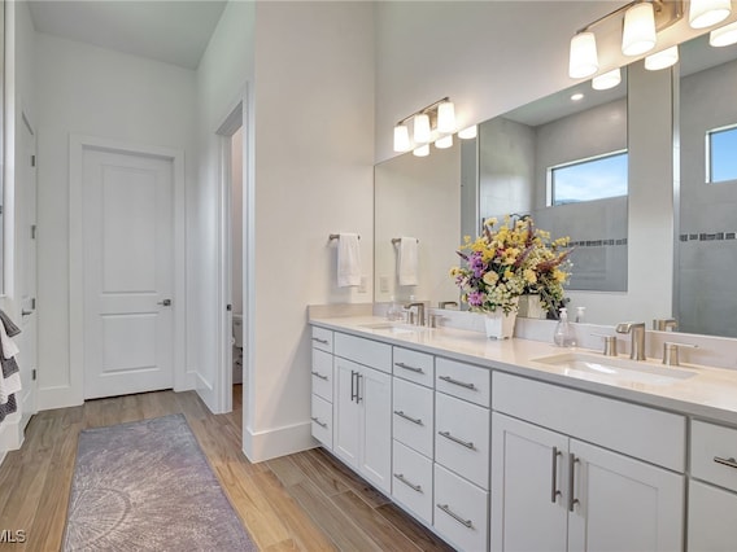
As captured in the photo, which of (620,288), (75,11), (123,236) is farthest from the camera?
(123,236)

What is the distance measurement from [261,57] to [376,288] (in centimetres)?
165

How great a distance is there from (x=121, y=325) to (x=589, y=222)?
371cm

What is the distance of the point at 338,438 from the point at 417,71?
2.30 meters

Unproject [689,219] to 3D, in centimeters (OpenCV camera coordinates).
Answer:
(110, -19, 143)

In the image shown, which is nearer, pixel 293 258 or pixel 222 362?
pixel 293 258

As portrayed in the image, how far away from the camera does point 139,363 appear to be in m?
3.62

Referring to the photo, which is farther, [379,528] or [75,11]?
[75,11]

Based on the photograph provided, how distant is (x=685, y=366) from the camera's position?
139 cm

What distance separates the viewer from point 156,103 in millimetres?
3651

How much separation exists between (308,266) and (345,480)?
1284 millimetres

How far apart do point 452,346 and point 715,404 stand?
0.84 m

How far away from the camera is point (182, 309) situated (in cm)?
375

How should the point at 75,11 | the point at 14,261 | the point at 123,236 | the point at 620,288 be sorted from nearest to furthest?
the point at 620,288 → the point at 14,261 → the point at 75,11 → the point at 123,236

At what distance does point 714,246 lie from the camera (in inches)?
54.2

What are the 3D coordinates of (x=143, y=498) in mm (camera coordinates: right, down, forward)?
(-1144, 1130, 1987)

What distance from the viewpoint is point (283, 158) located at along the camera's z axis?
2.50 m

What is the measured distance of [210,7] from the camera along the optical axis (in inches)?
116

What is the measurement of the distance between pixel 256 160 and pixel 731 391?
7.61 ft

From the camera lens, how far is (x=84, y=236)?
337cm

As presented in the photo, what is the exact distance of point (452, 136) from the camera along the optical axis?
2354 millimetres

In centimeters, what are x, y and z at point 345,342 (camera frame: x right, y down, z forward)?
(-13, 38, 225)

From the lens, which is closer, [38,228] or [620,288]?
[620,288]
